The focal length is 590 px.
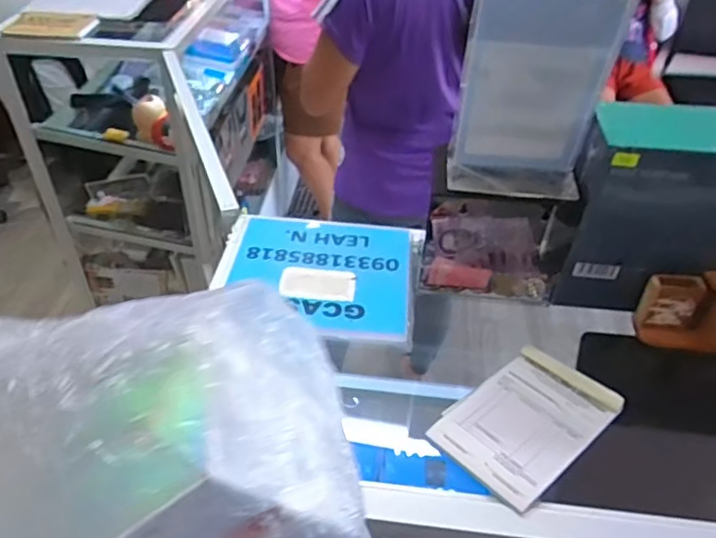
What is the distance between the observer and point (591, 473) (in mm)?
855

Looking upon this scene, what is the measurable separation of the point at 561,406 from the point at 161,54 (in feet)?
3.18

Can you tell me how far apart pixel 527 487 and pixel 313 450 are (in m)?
0.31

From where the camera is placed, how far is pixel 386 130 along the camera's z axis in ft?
3.88

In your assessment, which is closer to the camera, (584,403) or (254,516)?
(254,516)

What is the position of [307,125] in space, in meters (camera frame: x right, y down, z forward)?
(-0.170, -0.470, 2.005)

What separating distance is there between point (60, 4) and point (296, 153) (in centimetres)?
88.9

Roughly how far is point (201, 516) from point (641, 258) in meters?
0.55

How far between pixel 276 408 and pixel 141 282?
1478 millimetres

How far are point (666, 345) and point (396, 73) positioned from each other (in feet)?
2.22

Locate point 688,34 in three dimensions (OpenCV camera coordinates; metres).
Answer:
(1.273, -0.894, 2.426)

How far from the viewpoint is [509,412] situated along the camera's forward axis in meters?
0.55

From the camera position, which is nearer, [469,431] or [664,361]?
[469,431]

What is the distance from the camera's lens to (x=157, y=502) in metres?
0.22

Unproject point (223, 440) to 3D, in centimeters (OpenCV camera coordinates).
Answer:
(-5.1, 6.6, 22.0)

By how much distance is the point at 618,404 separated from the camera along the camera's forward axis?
551 millimetres

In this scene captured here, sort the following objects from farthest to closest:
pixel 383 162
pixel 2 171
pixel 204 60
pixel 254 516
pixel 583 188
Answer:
1. pixel 2 171
2. pixel 204 60
3. pixel 383 162
4. pixel 583 188
5. pixel 254 516

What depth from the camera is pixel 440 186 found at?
23.47 inches

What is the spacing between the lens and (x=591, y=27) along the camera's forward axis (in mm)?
504

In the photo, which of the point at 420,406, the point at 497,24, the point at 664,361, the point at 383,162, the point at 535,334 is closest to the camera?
the point at 497,24

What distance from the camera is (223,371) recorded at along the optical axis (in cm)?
22.0

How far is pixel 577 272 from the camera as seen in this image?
633mm

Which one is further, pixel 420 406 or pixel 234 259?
pixel 420 406
